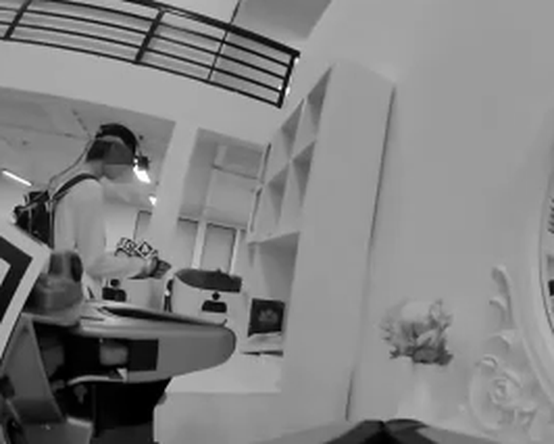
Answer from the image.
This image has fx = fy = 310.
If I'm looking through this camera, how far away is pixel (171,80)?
3392 millimetres

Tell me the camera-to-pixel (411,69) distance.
1046 millimetres

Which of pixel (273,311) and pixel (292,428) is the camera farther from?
Pixel (273,311)

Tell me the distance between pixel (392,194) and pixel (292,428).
831 millimetres

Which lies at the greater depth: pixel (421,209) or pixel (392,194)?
Pixel (392,194)

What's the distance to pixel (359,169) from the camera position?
1063 millimetres

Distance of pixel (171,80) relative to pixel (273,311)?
2881 millimetres

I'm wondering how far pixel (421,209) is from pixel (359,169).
318 millimetres

